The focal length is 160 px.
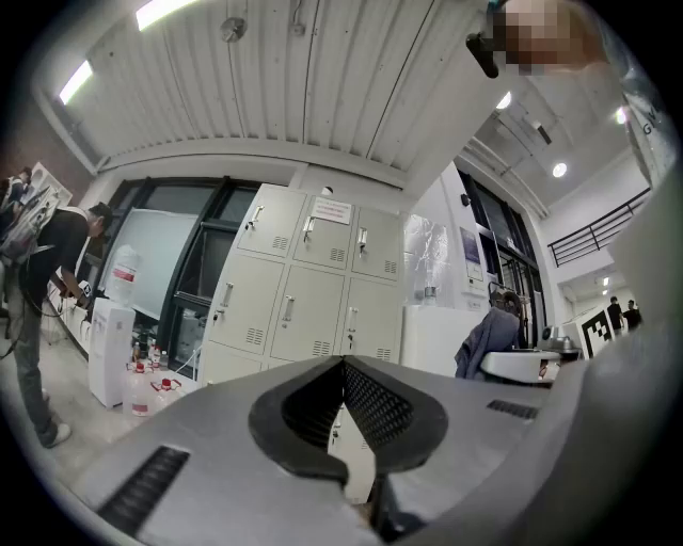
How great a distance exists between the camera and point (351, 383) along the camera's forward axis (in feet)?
0.30

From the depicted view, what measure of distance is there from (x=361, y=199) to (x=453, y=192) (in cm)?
166.0

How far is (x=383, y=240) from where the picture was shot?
89.4cm

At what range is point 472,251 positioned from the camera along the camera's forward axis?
5.617ft

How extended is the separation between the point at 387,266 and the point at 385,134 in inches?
56.80

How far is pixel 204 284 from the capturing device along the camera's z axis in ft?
4.47

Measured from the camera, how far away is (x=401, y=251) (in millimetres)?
898

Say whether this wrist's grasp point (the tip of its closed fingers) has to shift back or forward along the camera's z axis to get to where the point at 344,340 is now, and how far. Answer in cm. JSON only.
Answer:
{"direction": "forward", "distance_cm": 57.7}

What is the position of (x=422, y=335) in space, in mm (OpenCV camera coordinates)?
(392, 318, 727)

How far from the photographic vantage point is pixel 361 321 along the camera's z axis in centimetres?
72.9

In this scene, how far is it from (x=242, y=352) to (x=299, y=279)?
411mm

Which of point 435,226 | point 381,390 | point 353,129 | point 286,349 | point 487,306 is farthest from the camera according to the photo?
point 487,306

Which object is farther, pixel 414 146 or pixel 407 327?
pixel 414 146

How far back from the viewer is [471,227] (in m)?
1.87

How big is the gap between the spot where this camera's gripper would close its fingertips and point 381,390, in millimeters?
44

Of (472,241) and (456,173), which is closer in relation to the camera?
(472,241)

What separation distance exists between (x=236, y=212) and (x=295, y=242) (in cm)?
147.5

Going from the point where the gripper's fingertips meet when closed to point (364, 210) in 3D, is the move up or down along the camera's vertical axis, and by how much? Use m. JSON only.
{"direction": "up", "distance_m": 0.425}

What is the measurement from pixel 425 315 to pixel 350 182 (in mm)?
1519

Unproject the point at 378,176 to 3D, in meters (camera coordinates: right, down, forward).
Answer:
(0.391, -1.074, 1.633)

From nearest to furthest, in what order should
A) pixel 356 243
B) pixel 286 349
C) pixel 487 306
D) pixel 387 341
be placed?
1. pixel 286 349
2. pixel 387 341
3. pixel 356 243
4. pixel 487 306

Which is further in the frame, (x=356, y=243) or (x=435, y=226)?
(x=435, y=226)

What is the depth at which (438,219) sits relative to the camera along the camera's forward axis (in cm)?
174.6

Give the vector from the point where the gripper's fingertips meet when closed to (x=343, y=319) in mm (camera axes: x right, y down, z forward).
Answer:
(-9, 164, 606)

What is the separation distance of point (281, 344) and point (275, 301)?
19.2 centimetres

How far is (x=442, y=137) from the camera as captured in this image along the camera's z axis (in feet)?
3.33

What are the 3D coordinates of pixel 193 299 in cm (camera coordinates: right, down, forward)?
(-138.9, 25.4, 116.6)
